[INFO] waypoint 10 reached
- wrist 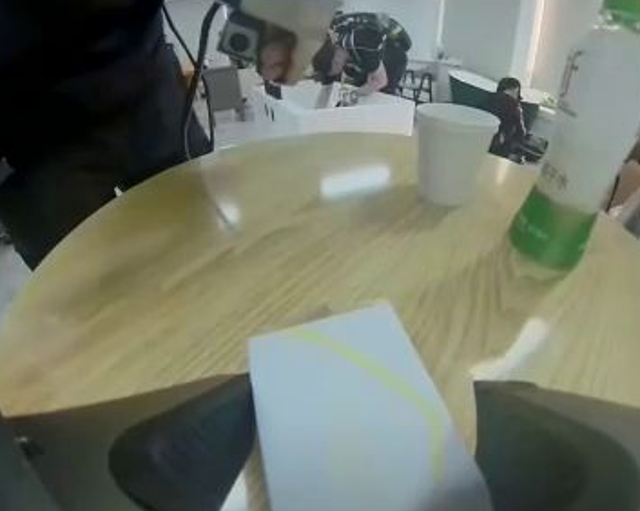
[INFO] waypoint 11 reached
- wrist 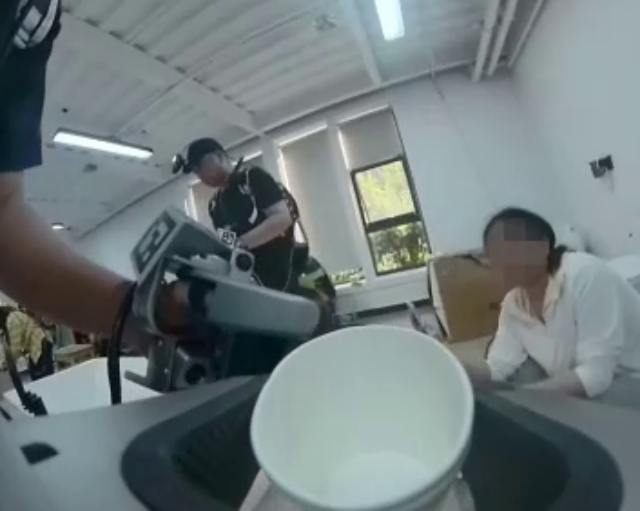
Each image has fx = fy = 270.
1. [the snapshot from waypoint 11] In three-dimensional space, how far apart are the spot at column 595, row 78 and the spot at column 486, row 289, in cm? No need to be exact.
175
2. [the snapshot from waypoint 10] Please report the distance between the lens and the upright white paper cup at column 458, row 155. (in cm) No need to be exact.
20
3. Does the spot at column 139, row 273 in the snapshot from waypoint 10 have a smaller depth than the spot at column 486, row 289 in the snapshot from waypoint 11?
yep
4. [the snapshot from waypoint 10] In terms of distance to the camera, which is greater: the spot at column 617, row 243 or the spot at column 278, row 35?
spot at column 617, row 243
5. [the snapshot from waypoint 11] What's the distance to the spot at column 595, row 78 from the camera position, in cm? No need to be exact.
111
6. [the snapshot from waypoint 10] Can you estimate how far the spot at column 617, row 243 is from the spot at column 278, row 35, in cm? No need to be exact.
35
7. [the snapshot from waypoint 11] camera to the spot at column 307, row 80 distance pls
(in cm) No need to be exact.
278
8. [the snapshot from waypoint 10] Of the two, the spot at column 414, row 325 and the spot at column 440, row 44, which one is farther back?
spot at column 440, row 44
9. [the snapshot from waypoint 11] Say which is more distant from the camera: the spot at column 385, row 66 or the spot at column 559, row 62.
spot at column 385, row 66
